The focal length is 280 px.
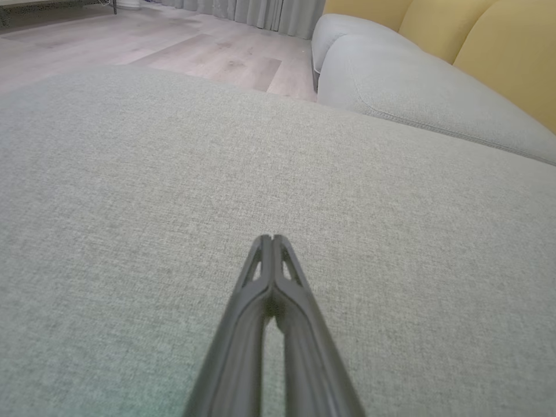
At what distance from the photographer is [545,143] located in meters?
0.602

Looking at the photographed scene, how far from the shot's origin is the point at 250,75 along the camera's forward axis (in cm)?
171.0

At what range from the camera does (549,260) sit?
19.8 centimetres

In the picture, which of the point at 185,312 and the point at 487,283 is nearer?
the point at 185,312

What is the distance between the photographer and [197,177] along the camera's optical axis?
0.636ft

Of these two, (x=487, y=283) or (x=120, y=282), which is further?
(x=487, y=283)

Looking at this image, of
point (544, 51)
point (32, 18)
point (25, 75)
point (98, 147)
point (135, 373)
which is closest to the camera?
point (135, 373)

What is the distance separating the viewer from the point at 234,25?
292.5 centimetres

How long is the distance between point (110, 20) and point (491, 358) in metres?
2.783

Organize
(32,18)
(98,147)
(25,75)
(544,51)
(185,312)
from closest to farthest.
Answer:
(185,312) < (98,147) < (544,51) < (25,75) < (32,18)

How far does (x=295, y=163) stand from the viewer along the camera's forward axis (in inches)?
9.10

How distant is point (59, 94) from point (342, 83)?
70.0cm

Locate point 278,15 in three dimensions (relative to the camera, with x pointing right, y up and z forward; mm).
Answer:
(3, 2056, 3075)

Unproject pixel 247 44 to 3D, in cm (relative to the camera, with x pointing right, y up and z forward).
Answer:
(-25.1, 135.4, 237.3)

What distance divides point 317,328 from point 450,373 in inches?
4.21

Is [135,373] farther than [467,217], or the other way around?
[467,217]

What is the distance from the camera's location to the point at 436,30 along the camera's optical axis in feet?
5.383

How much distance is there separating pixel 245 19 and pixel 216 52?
1.554 metres

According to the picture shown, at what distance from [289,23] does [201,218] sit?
3552 millimetres

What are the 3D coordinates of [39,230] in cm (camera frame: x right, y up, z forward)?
(-12.4, -1.1, 14.1)

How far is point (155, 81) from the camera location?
0.341m

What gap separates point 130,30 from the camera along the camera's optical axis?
1.952m

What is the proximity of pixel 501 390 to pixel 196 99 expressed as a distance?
12.99 inches
